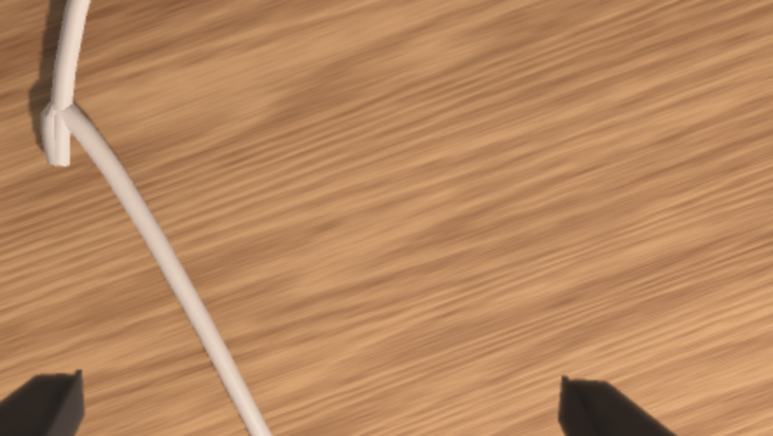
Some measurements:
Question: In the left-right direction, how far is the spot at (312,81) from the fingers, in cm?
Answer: left 0.3 cm

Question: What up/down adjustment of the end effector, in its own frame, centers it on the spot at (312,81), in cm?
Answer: up 1.3 cm

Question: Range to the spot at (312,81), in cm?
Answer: roughly 22.9 cm

